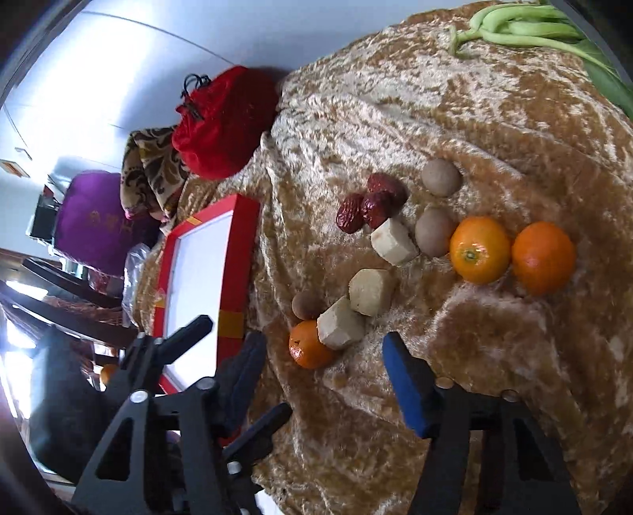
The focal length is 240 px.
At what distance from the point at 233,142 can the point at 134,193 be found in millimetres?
293

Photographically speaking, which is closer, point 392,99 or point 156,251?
point 392,99

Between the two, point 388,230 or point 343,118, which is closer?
point 388,230

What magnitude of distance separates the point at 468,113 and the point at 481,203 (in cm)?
6.4

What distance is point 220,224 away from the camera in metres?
0.292

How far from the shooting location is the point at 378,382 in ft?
0.440

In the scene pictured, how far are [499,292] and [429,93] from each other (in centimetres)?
14.5

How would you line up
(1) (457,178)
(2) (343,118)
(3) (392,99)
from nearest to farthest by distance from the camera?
(1) (457,178) < (3) (392,99) < (2) (343,118)

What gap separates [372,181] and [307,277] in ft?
0.287

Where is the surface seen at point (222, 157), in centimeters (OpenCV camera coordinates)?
(-12.4, -14.1, 26.0)

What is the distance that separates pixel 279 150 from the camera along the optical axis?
0.763ft

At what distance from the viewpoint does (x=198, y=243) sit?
1.084 feet

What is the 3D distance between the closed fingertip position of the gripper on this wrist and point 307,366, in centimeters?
4.3

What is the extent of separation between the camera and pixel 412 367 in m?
0.083

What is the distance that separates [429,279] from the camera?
0.430ft

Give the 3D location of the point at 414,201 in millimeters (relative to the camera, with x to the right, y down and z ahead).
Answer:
(58, -44, 142)

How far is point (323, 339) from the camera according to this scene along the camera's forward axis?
0.497 ft

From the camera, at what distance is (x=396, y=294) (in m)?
0.144

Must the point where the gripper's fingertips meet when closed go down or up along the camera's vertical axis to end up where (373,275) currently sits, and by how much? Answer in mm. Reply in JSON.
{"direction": "up", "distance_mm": 34}

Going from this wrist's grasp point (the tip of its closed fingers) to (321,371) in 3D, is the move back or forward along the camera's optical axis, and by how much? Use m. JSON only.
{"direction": "forward", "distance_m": 0.035}

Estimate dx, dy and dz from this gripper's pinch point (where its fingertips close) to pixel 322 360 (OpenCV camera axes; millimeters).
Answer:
(-1, 23, 27)

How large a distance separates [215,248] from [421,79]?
0.290 metres

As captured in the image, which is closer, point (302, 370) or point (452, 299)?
point (452, 299)

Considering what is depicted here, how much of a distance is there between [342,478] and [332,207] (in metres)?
0.198

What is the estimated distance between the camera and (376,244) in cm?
13.8

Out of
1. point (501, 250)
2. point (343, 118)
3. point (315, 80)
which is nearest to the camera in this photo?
point (501, 250)

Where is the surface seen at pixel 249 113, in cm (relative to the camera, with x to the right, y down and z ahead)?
(-8.7, -18.7, 23.5)
